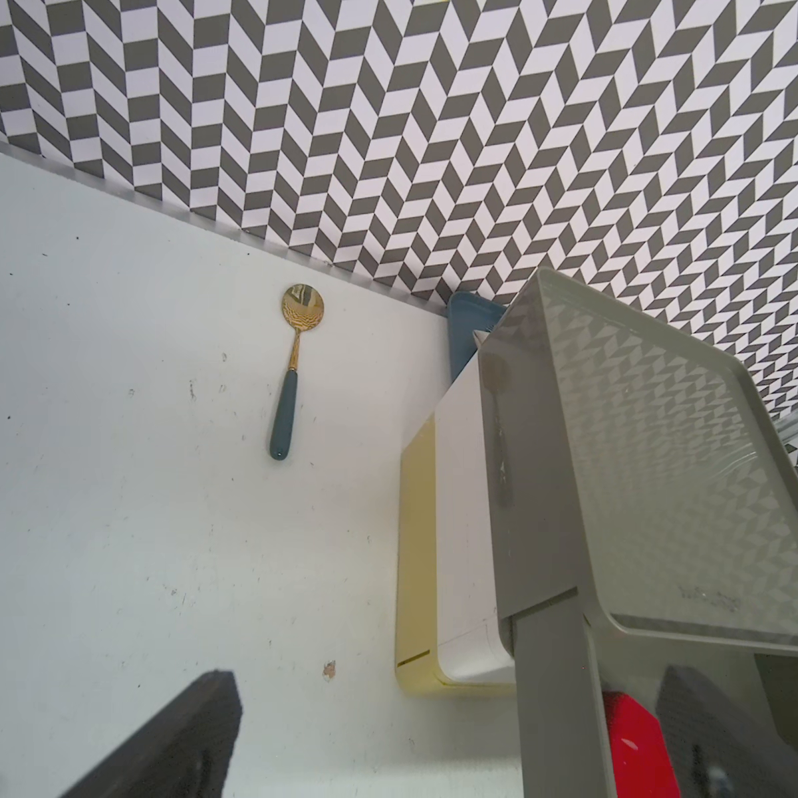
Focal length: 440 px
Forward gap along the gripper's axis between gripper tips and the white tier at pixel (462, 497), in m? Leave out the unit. 0.190
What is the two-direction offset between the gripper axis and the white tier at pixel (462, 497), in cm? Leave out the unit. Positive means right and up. (2.4, -9.1)
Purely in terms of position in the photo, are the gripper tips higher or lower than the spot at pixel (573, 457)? lower
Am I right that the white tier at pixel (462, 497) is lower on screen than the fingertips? no
